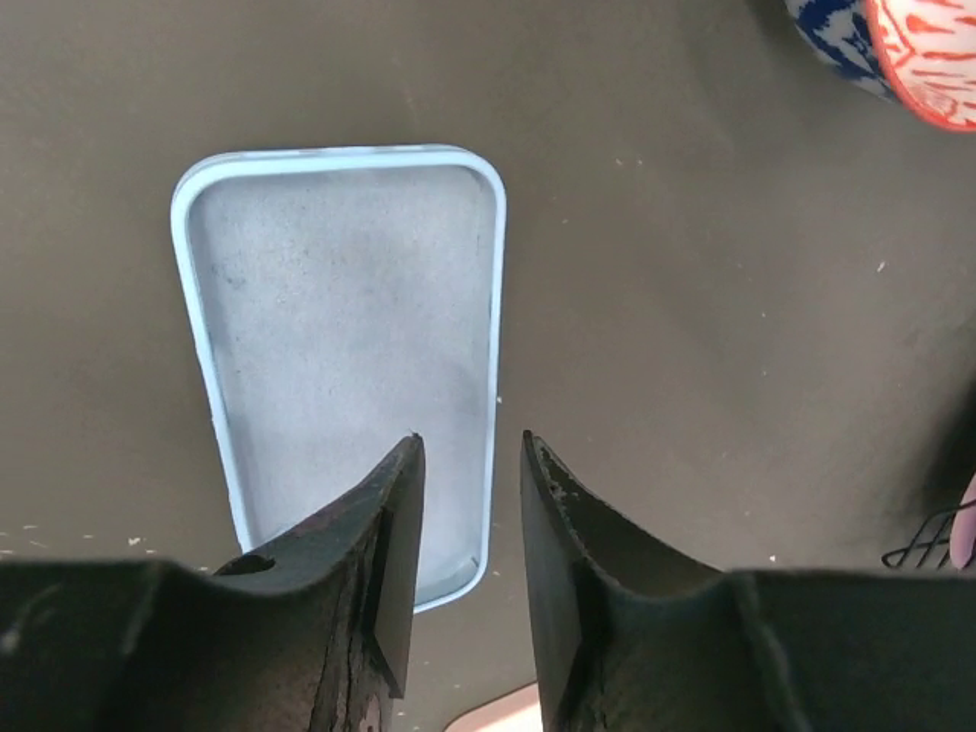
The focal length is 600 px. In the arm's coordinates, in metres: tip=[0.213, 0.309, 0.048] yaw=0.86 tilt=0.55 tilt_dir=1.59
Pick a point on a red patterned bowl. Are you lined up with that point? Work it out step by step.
Red patterned bowl: at (923, 38)
Going straight down, the gripper lands at: (423, 383)
Gap right in the image ~ 0.137 m
Gap up in the image ~ 0.092 m
Image right, in the arm's axes = (cos(yaw), sin(yaw)) = (cos(0.86), sin(0.86)) = (0.652, 0.758)
Image up, in the arm's axes = (-sin(yaw), cos(yaw)) = (-0.758, 0.652)
Move = gap right * image right + gap up * image up = 0.137 * (0.652, 0.758) + 0.092 * (-0.758, 0.652) = (0.020, 0.164) m
Target = tip + move = (0.213, 0.309) + (0.020, 0.164) = (0.233, 0.473) m
Distance to move = sqrt(0.020**2 + 0.164**2) = 0.165 m
Lined up (within 0.02 m)? 0.165 >= 0.02, so no
